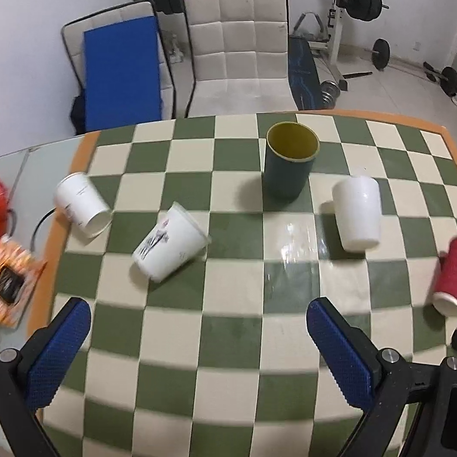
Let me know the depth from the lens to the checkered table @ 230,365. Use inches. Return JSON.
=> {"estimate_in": 12}
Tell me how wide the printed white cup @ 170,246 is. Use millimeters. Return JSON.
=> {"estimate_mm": 61}
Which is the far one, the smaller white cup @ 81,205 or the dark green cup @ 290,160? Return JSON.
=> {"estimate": "smaller white cup"}
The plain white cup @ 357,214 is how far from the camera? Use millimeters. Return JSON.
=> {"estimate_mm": 298}
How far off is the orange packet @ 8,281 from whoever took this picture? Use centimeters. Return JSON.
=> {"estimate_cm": 34}
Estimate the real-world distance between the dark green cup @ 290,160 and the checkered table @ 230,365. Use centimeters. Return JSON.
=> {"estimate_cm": 26}
